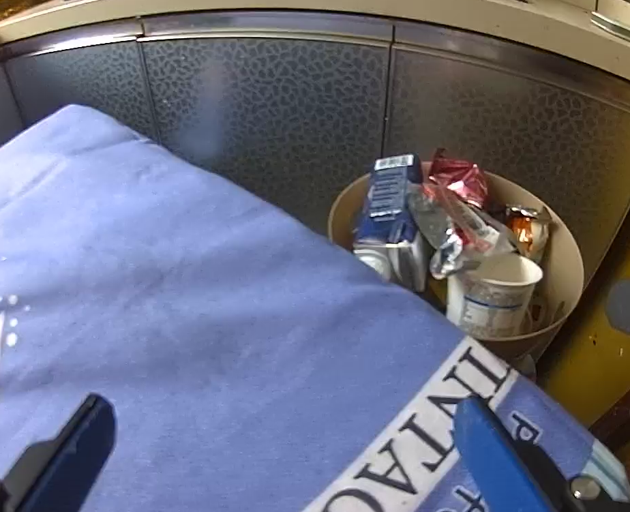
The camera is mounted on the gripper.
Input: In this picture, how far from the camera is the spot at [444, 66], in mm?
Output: 465 mm.
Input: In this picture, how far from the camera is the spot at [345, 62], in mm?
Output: 505 mm.
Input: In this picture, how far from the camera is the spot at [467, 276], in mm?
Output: 255 mm.
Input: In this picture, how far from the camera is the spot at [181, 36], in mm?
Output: 538 mm.
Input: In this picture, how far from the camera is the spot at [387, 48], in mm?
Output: 474 mm.
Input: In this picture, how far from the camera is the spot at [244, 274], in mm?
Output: 232 mm.
